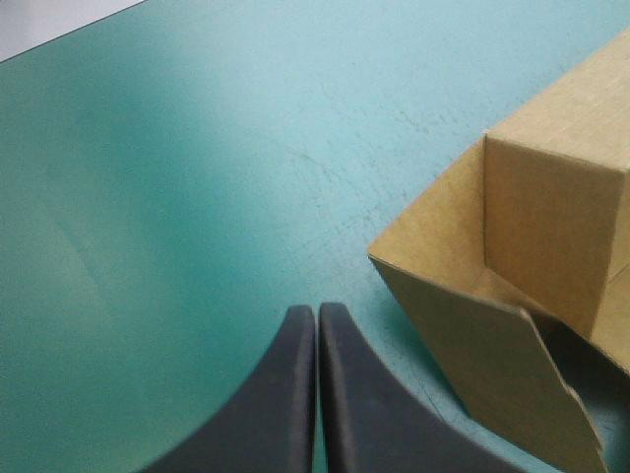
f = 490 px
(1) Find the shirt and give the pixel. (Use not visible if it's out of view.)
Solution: not visible
(2) Find the tabletop and give the pixel. (Use not visible if it's out of view.)
Solution: (59, 41)
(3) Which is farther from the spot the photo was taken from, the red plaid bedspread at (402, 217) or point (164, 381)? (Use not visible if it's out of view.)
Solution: not visible
(4) how far point (283, 106) from point (122, 63)
Measure in cm.
Solution: 17.8 cm.
(5) What's the range from the camera to point (273, 399), in cm?
Solution: 7.7 cm.
